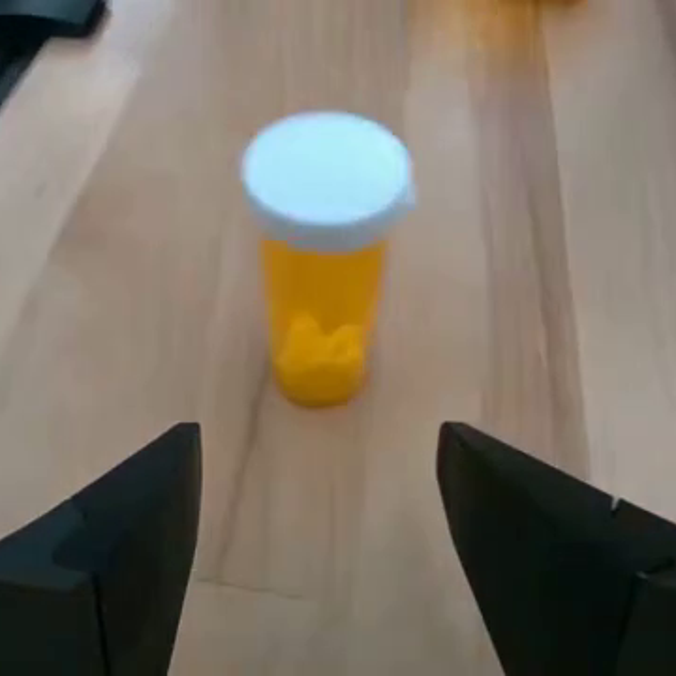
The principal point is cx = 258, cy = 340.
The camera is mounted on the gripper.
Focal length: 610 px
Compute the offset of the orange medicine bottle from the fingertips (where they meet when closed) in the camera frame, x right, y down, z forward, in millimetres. [0, -46, -15]
